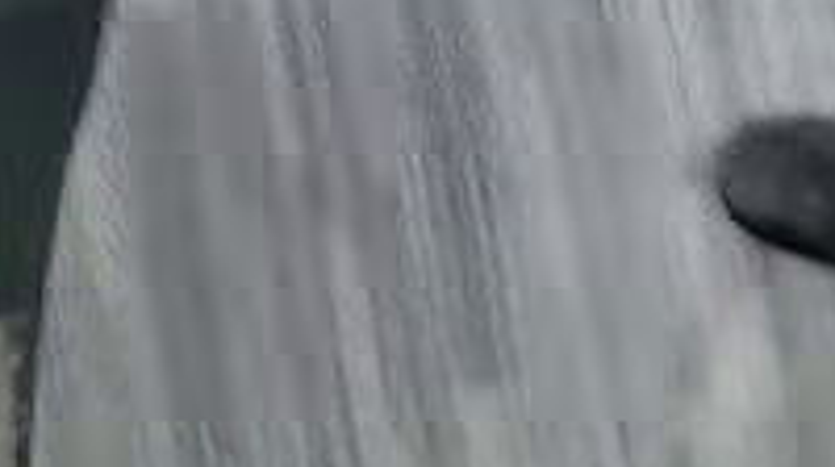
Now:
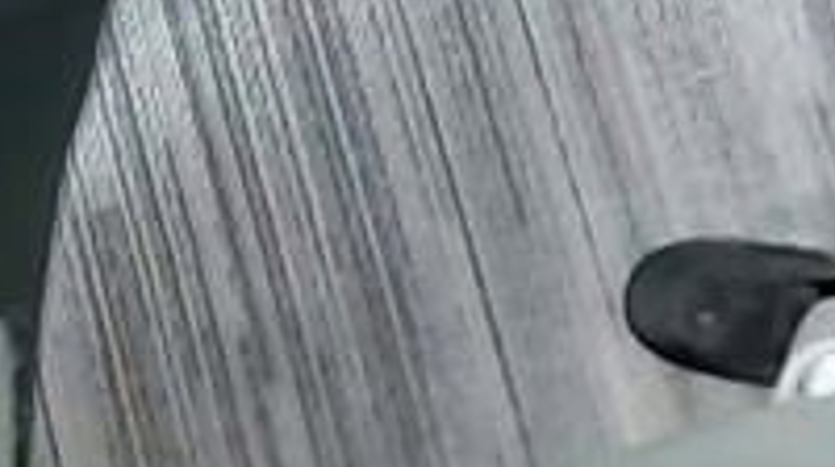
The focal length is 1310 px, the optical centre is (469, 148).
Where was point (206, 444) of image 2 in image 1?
[252, 277]
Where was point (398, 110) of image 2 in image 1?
out of view
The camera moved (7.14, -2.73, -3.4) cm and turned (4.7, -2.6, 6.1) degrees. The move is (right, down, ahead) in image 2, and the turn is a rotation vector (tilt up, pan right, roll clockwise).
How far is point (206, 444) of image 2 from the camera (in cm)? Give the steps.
Same point in image 1: (252, 277)
Lens distortion: small
Corrected for the turn = (252, 277) rotated by (-4.7, 2.6, -6.1) degrees = (331, 405)
Disparity in x = 331 − 206 = 125 px
Pixels from centre = 331 − 469 = -138 px
Depth = (focal length × move right − pixels from centre × move ahead) ÷ disparity = (1310 × 7.14 − (-138) × (-3.4)) ÷ 125 = (9353.4 − 469.2) ÷ 125 = 8884.2 ÷ 125 = 71.1 cm
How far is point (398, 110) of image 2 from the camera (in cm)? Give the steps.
Same point in image 1: out of view, so can't triangulate
Estimated depth ≈ 69.6 cm
